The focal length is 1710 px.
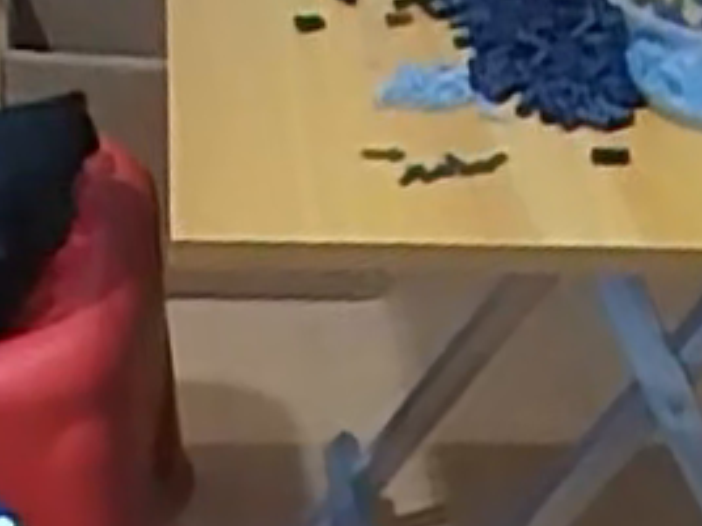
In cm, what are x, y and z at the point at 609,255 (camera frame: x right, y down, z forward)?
(11.9, -0.4, 78.7)

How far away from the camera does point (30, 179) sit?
1.031 metres

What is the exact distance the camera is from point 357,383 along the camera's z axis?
1.499m

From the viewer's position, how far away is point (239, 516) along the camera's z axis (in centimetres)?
138.1

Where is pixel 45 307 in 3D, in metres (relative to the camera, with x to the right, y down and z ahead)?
(-0.179, 0.027, 1.021)

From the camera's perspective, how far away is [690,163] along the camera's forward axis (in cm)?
85.5

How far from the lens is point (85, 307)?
101.3cm

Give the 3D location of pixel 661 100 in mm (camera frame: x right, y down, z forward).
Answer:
(163, -85, 895)

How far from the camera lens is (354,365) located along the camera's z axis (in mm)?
1509

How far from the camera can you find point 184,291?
1.605m

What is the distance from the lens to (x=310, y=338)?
5.094 feet

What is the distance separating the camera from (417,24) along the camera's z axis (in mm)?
973
